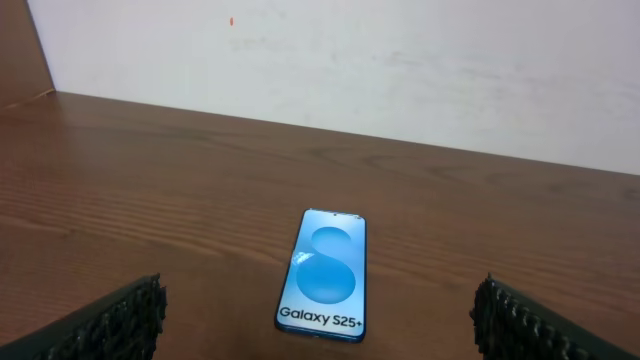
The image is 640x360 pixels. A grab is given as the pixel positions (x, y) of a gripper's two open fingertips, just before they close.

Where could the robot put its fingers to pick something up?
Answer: [[280, 267], [372, 278]]

